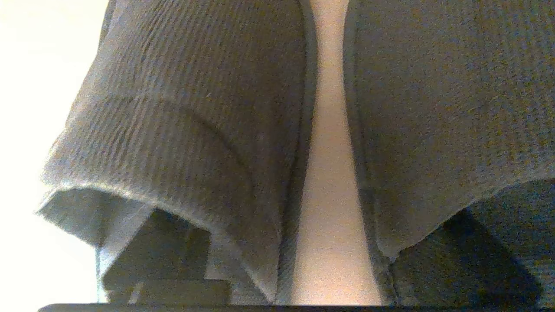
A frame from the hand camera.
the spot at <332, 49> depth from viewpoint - 0.116 m.
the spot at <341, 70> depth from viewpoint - 0.114 m.
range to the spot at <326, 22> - 0.120 m.
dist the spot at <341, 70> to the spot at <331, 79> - 0.005 m.
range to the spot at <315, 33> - 0.119 m.
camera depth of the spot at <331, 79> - 0.115 m.
